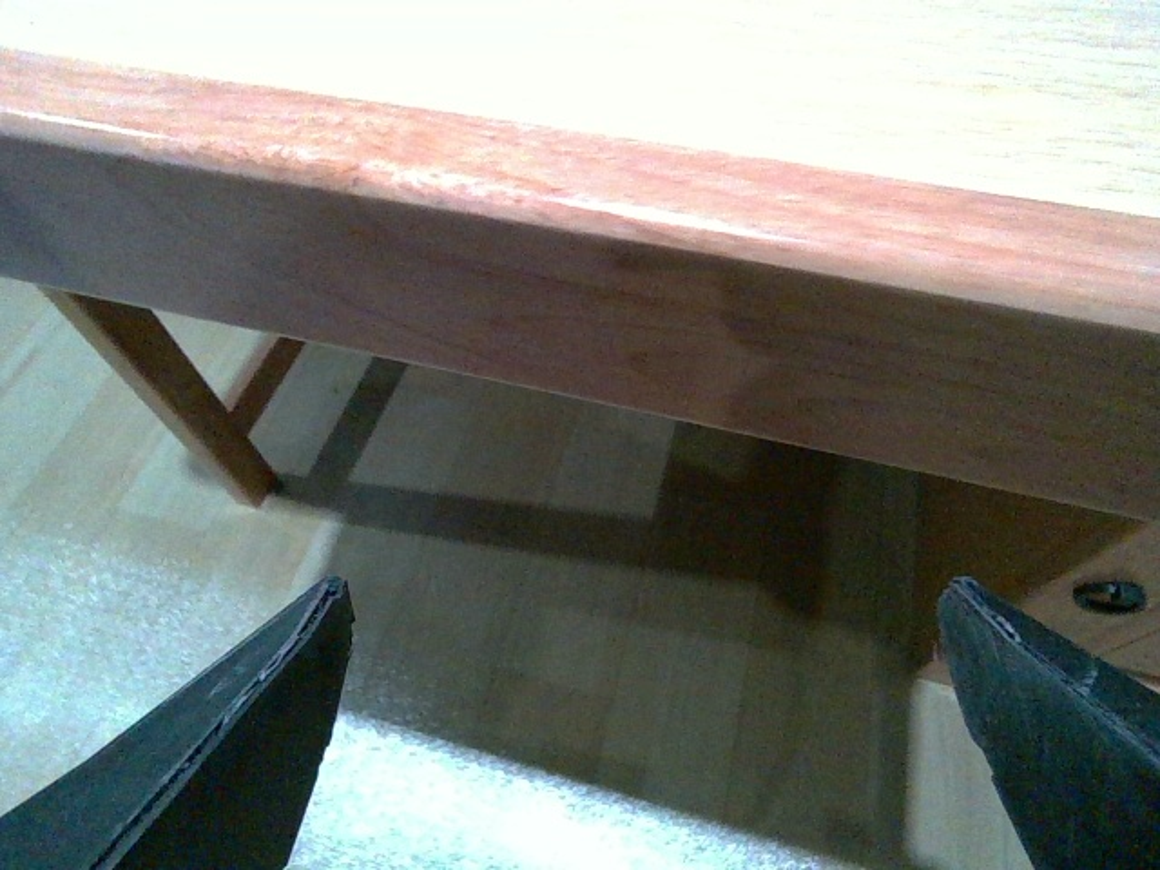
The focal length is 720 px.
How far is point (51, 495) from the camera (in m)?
0.841
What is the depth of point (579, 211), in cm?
10.6
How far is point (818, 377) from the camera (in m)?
0.118
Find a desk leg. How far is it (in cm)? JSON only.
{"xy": [127, 334], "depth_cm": 59.1}
